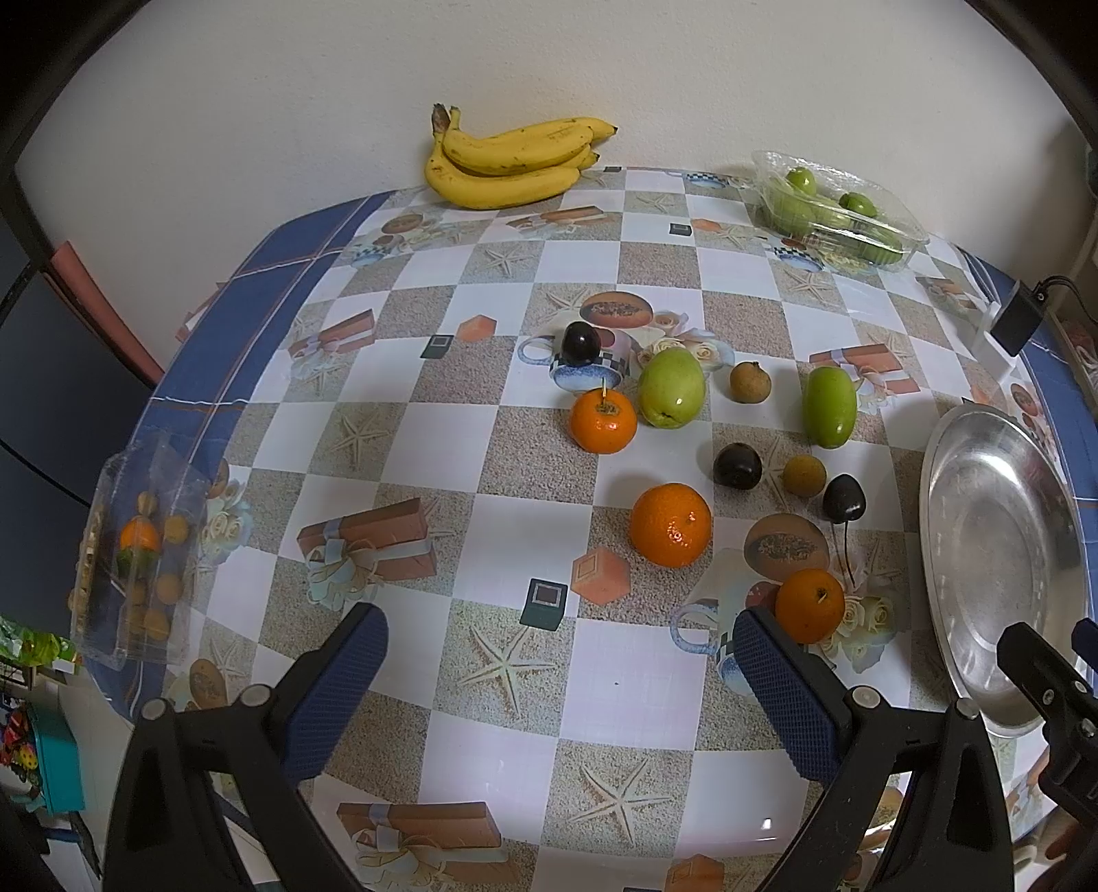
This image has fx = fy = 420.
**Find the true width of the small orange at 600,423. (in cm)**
3.5 cm

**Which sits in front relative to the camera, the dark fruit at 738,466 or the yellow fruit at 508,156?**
the dark fruit

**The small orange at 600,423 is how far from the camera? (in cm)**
21.3 cm

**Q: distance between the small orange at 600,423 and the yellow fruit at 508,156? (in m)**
0.330 m

